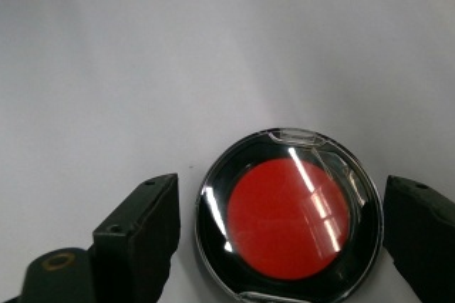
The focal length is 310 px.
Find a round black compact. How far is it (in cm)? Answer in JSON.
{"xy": [289, 219], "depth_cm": 10.5}
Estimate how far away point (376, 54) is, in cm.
13.2
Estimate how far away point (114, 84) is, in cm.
13.1
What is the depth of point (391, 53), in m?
0.13
